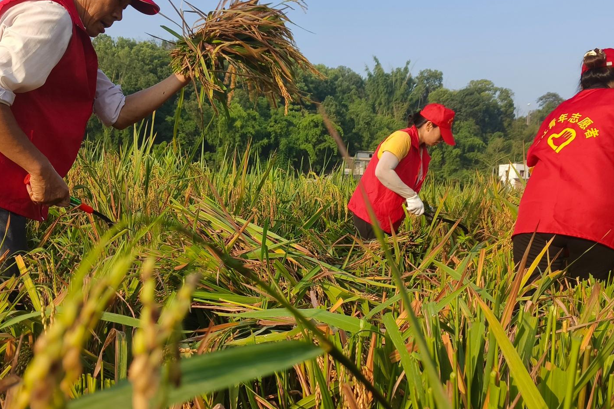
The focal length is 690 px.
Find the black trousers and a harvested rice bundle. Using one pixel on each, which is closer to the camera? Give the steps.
Black trousers: at (565, 255), depth ≈ 243.9 cm
Harvested rice bundle: at (242, 46), depth ≈ 215.1 cm
Comparison: 215.1 < 243.9
Closer to the camera: harvested rice bundle
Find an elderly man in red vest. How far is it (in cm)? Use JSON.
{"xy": [25, 106], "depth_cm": 168.1}
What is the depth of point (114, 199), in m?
2.557
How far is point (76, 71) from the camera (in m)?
1.741
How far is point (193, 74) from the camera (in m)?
2.097
